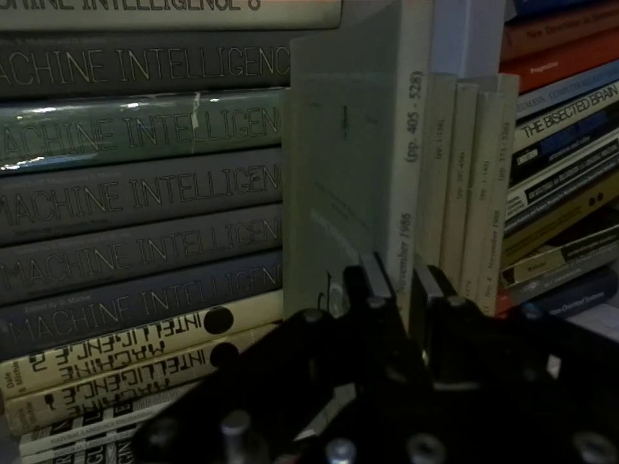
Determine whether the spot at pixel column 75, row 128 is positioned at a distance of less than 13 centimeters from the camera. Nope
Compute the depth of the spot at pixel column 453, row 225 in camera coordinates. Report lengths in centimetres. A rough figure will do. 20 centimeters
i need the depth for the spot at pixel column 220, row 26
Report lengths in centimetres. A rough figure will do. 30 centimeters
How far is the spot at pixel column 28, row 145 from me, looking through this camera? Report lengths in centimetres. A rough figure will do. 27 centimeters
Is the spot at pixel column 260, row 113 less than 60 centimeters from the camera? Yep
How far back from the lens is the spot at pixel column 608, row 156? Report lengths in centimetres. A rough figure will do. 47 centimeters
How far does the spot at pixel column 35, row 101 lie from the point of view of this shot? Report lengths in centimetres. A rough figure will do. 27 centimeters
